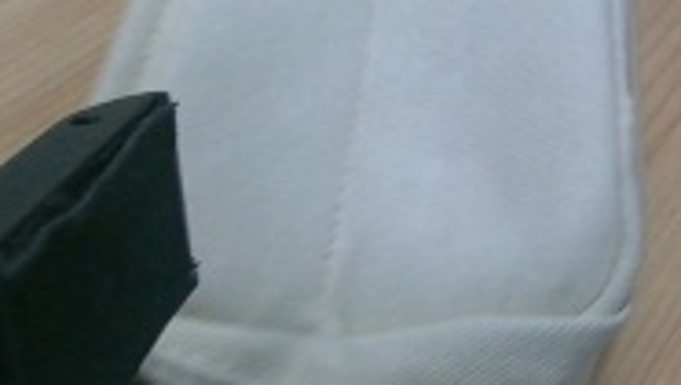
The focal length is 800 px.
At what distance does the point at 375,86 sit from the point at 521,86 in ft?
0.092

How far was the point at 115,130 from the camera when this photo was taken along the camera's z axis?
0.091 meters

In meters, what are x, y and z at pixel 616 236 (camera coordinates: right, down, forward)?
(0.045, 0.007, 0.124)

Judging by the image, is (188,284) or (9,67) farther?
(9,67)

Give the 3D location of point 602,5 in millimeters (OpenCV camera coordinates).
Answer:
(49, -35, 142)

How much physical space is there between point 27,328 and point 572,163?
0.087 m

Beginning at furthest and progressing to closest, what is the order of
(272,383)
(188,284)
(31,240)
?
1. (272,383)
2. (188,284)
3. (31,240)

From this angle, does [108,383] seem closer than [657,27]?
Yes

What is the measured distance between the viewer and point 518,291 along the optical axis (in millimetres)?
124

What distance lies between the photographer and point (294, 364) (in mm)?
127

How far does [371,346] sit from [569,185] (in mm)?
41

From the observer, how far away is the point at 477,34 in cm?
14.8

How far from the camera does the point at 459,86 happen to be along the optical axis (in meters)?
0.144

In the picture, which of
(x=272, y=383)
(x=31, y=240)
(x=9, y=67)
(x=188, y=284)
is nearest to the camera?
(x=31, y=240)

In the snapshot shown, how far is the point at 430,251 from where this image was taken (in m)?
0.131

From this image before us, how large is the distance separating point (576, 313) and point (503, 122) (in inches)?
1.42

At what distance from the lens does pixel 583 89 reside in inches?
5.30

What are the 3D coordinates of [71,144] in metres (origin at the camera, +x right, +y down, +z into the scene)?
(-0.028, -0.005, 0.089)

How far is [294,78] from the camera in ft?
0.510

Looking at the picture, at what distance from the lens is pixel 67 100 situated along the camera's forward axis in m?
0.197

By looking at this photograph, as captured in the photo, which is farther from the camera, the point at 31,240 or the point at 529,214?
the point at 529,214

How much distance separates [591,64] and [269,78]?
0.061 metres

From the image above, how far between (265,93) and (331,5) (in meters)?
0.024
